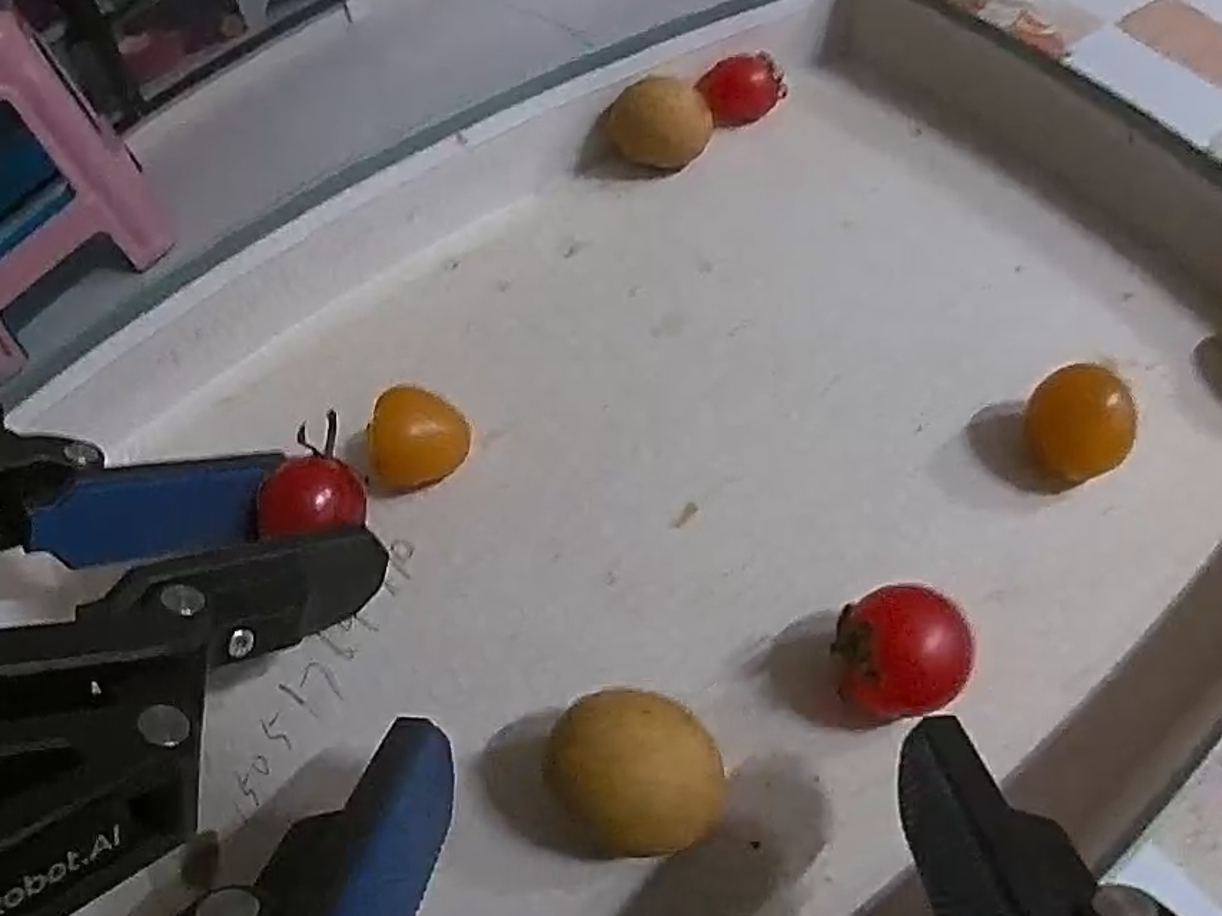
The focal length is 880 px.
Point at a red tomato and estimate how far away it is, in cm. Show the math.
Location: (905, 644)
Edge pixels: (840, 663), (972, 635)
Size in the image = √((972 − 840)² + (663 − 635)²) = 135 px
Actual size ≈ 2.2 cm
Distance = focal length × actual size ÷ size in the image = 880 × 2.2 ÷ 135 = 14.3 cm
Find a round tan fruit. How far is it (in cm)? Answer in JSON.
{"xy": [634, 766], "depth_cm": 12.0}
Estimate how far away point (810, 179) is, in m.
0.223
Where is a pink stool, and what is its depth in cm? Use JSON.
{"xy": [6, 88], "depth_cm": 80.1}
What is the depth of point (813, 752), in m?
0.144
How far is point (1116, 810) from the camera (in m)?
0.125
